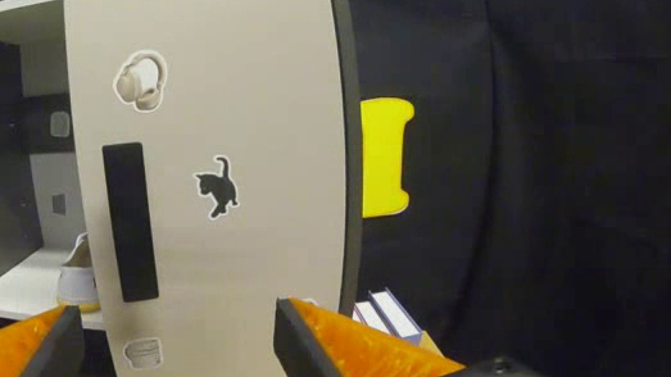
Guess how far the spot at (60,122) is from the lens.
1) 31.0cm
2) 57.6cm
2
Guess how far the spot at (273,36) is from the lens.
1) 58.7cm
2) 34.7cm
2
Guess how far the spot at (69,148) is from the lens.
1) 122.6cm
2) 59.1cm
2
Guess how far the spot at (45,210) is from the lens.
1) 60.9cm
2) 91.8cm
1
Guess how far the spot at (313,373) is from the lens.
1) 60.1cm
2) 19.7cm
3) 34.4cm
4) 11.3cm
4
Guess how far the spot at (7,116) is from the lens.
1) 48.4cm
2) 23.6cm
1
